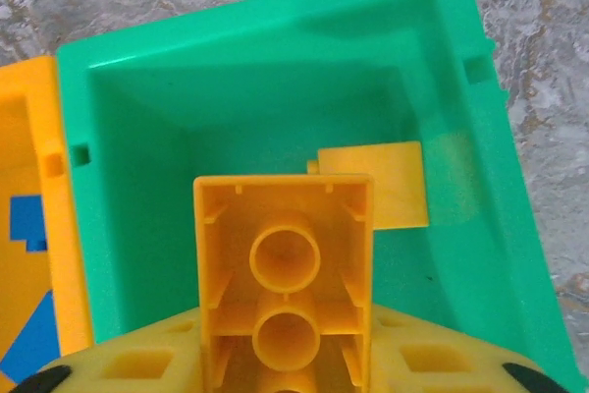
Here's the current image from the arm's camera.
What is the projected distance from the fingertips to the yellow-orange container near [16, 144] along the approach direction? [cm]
8.1
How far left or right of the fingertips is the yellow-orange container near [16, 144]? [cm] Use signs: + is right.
-11.2
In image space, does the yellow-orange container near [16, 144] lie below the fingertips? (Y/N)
N
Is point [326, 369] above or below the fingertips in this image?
below
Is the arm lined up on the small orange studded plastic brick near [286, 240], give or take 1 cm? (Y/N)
N
